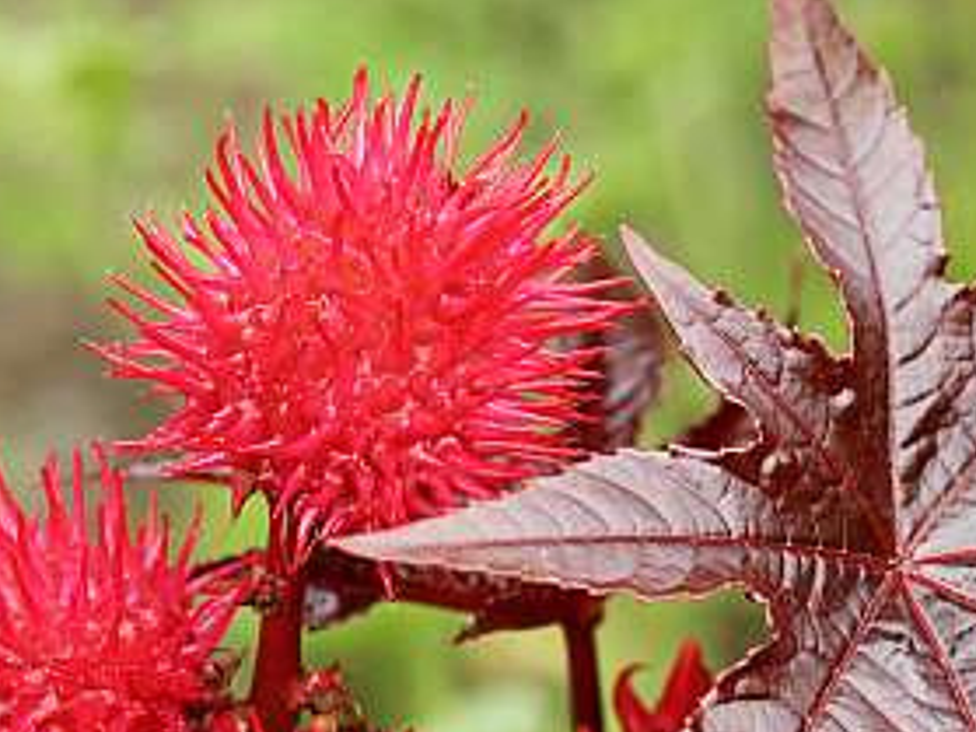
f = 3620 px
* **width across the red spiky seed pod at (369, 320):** 3.1 cm
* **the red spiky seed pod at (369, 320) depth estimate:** 22.6 cm
